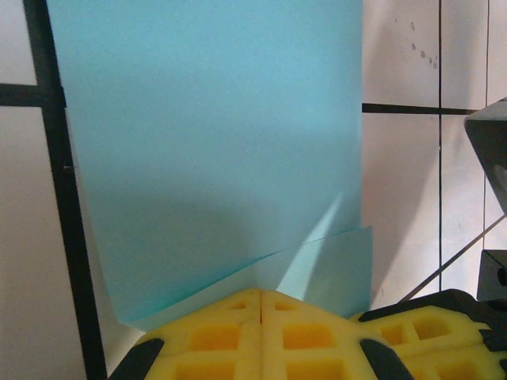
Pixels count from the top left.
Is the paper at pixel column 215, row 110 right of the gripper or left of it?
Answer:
left
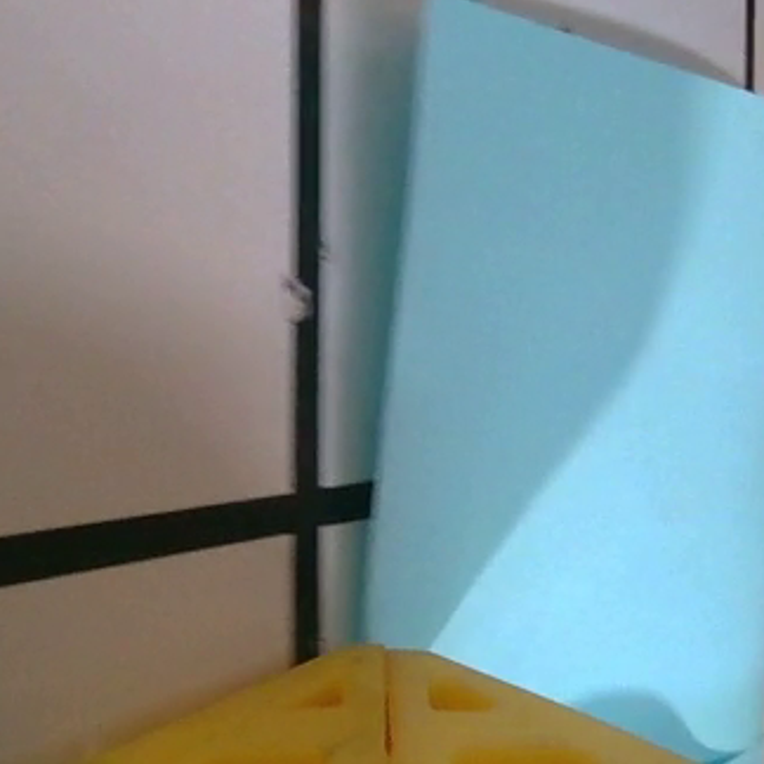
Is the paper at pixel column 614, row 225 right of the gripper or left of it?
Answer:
right
